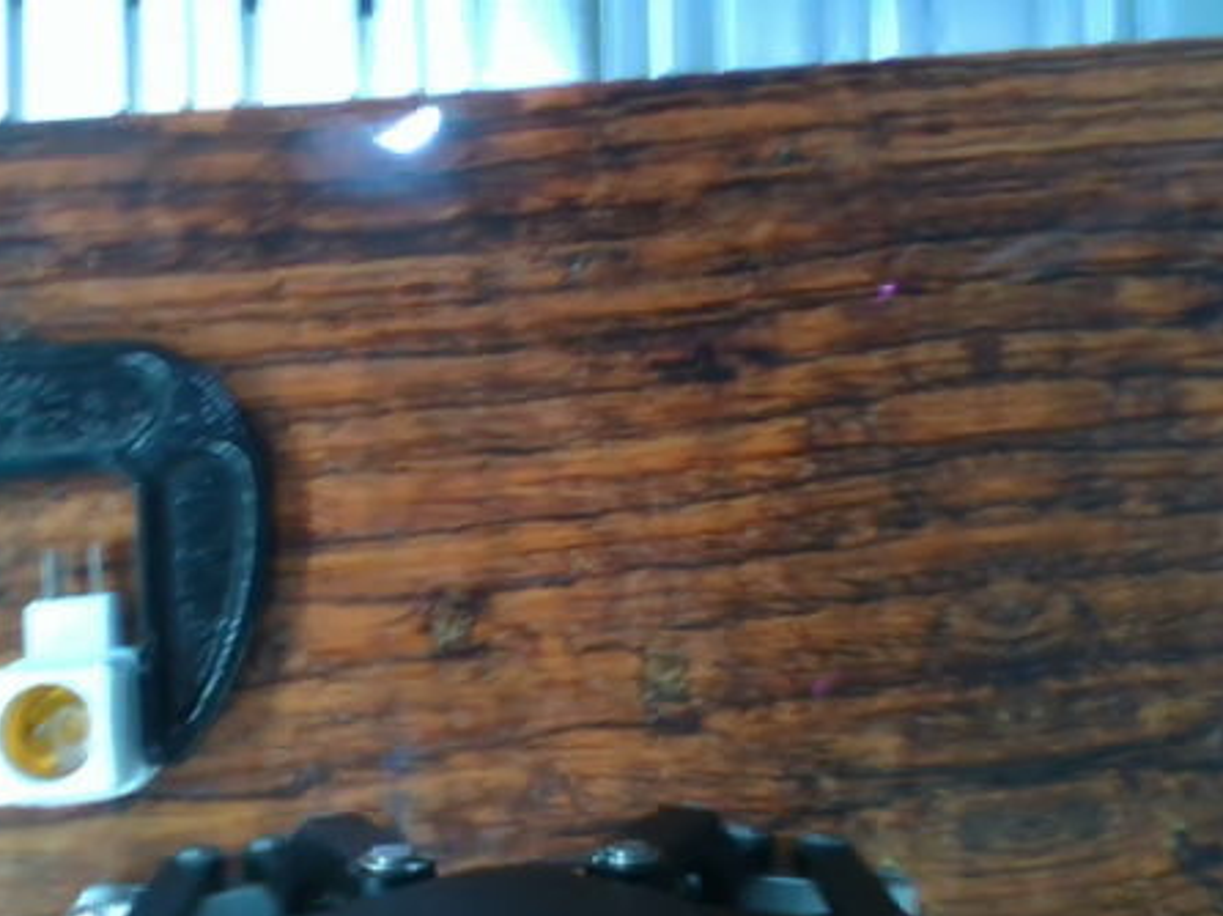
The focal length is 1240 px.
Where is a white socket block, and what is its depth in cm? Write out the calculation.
Position in the image: (78, 659)
Opposite edges: (47, 599), (73, 806)
Span in pixels = sqrt((73 - 47)^2 + (806 - 599)^2) = 209 px
Physical span ≈ 6.8 cm
Distance = focal length * physical span / span in pixels = 1240 * 6.8 / 209 = 40.3 cm
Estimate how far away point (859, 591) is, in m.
0.439
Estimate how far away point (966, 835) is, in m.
0.438
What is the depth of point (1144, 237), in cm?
45.1
